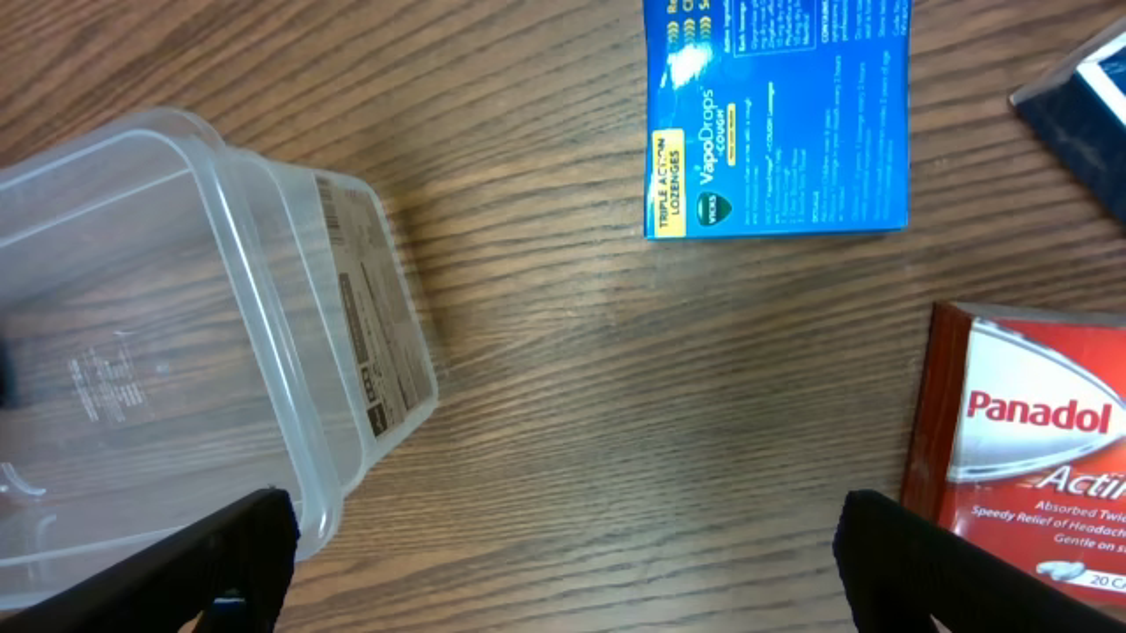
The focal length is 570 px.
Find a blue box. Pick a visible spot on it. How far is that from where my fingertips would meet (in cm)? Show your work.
Where the fingertips would meet: at (556, 523), depth ≈ 9.5 cm
Blue box: at (776, 157), depth ≈ 17.8 cm
Forward = object depth - fingertip depth = 17.8 - 9.5 = 8.3 cm
Right of the fingertips ≈ 6.9 cm
Down from the fingertips ≈ -8.4 cm
Total distance = √(forward² + right² + down²) = √(8.3² + 6.9² + (-8.4)²) = 13.7 cm
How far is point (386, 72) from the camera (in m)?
0.24
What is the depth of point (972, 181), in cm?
19.2
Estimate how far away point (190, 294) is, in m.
0.28
